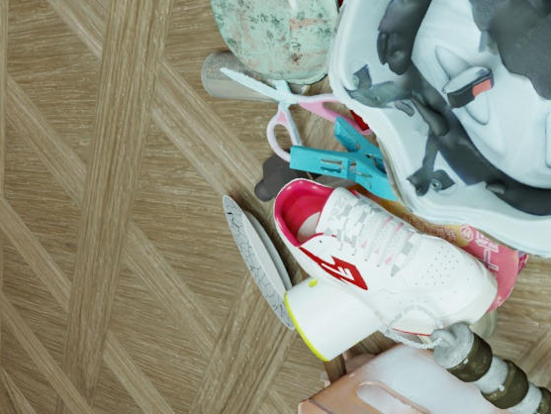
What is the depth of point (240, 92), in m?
0.977
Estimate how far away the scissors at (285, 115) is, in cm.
95.3
